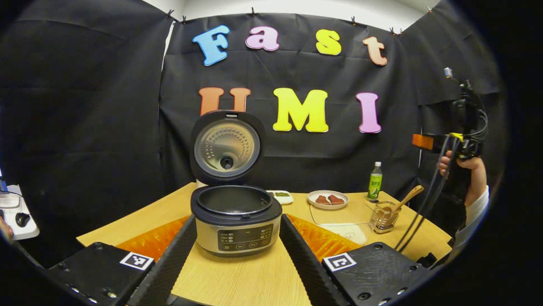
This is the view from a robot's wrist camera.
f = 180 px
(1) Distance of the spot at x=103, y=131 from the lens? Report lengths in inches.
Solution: 25.5 in
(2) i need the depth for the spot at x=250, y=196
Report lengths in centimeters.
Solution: 49.6 cm
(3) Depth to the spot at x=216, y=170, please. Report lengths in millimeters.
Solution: 523 mm
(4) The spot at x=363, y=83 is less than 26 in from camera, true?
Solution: Nope
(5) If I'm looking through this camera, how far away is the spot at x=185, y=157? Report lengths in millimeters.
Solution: 1063 mm
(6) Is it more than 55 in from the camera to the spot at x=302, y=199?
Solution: Nope
